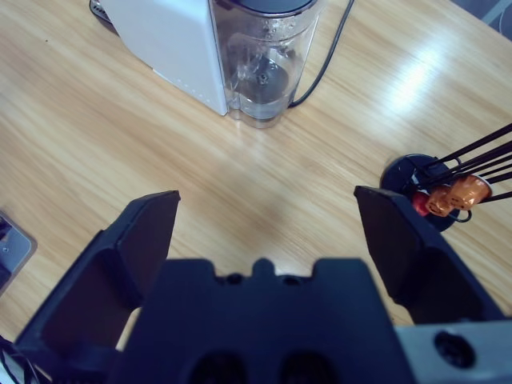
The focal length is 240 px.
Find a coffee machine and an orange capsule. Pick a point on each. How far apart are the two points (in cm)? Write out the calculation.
Coffee machine: at (235, 54), depth ≈ 21.4 cm
Orange capsule: at (470, 190), depth ≈ 21.7 cm
Offset in the image plane ≈ 24.8 cm
Depth offset = 21.7 - 21.4 = 0.3 cm
Total distance = sqrt(offset in the image plane^2 + depth offset^2) = sqrt(24.8^2 + 0.3^2) = 24.8 cm
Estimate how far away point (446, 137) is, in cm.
34.3
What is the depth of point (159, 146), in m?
0.319
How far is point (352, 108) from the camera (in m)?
0.344
